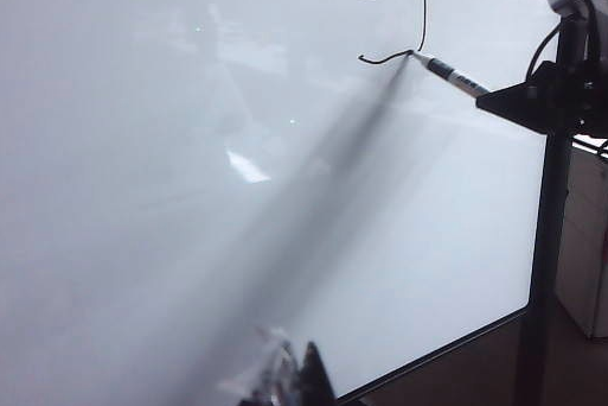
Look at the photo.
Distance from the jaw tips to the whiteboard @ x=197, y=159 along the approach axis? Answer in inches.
12.7in
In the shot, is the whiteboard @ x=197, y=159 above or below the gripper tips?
above
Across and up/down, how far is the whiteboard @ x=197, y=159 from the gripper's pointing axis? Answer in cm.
12.0cm to the left, 14.8cm down
